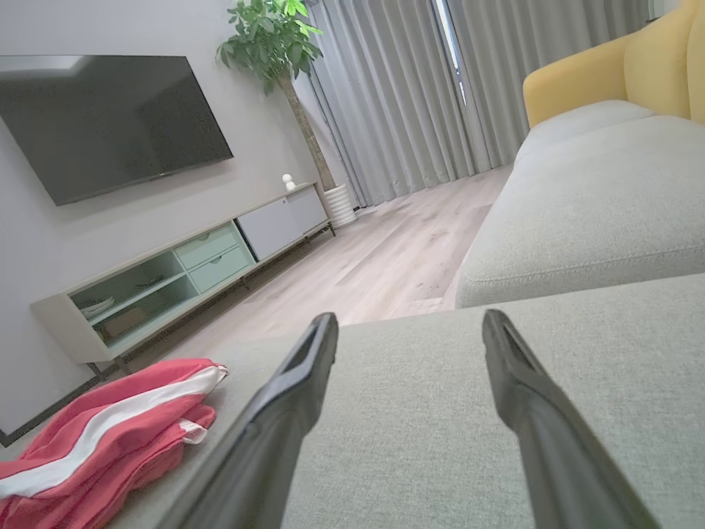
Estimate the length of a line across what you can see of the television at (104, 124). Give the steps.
Real span ≈ 74.4 cm
Endpoints: (85, 55), (122, 187)
Span in pixels = √((122 - 85)² + (187 - 55)²) = 137 px
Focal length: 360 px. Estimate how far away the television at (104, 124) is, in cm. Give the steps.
Depth = focal length · real span / span in pixels = 360 · 74.4 / 137 = 195.5 cm
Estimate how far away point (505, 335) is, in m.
0.09
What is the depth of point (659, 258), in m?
0.47
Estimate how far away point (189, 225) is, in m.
2.38
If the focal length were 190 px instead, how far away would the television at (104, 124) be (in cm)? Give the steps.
Depth = focal length · real span / span in pixels = 190 · 74.4 / 137 = 103.2 cm
